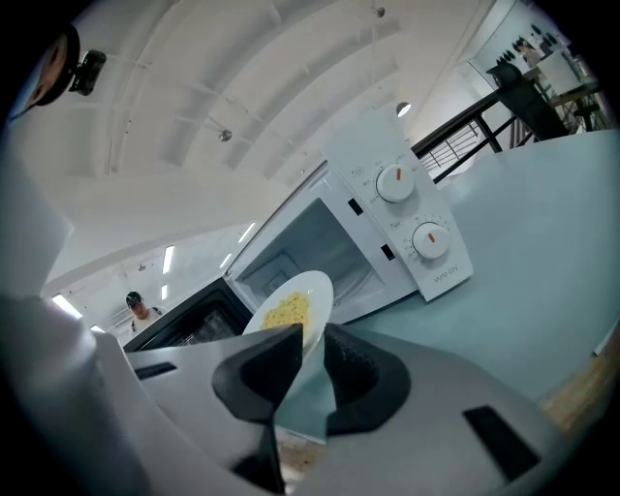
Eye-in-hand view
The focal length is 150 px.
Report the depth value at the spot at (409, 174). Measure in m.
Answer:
approximately 0.122 m
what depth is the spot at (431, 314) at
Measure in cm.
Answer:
approximately 16.5 cm
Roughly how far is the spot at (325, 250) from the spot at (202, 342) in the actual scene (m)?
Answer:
approximately 0.447 m
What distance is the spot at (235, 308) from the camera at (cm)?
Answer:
approximately 31.2 cm
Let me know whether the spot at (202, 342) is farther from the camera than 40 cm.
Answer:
no
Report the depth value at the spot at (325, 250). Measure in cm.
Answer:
approximately 52.7 cm
